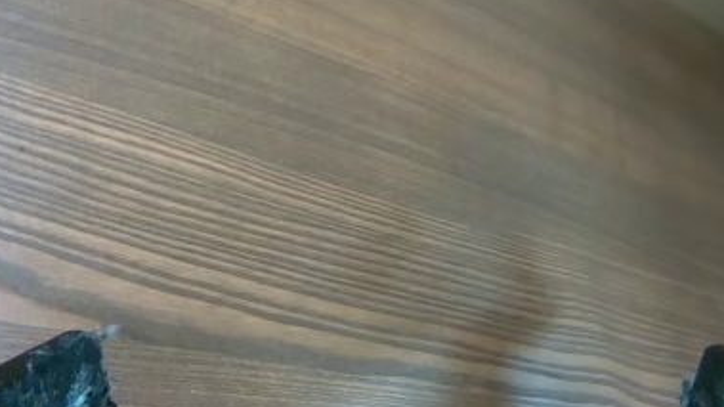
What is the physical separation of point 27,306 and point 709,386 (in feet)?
1.216

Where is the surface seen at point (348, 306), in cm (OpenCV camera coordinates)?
(-0.9, 7.5, 46.6)

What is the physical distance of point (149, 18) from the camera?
479mm

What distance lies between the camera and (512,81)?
668 millimetres

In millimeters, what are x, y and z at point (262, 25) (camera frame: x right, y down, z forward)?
(-85, -153, 530)

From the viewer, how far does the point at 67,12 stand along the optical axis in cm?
44.8

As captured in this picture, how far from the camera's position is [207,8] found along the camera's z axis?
19.99 inches

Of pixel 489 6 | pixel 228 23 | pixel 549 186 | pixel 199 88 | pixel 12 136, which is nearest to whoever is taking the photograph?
pixel 12 136

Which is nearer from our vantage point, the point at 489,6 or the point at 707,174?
the point at 489,6

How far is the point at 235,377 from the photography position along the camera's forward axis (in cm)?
41.0

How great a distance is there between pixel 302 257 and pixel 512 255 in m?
0.208

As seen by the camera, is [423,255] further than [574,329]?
No

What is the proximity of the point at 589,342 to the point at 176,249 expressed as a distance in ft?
1.234

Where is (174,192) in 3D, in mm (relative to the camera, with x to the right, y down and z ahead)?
(-128, -9, 437)

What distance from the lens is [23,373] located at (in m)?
0.081

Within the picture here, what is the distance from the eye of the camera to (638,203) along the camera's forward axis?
2.272ft

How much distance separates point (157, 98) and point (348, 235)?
17.5 centimetres

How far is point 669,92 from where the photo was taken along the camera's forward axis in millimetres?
831

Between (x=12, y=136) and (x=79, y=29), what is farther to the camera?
(x=79, y=29)

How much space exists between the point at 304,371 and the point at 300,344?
1.8cm

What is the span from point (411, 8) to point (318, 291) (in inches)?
12.96

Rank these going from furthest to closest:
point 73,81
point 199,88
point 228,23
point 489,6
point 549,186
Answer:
point 489,6 → point 549,186 → point 228,23 → point 199,88 → point 73,81

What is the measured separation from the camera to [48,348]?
0.088 meters
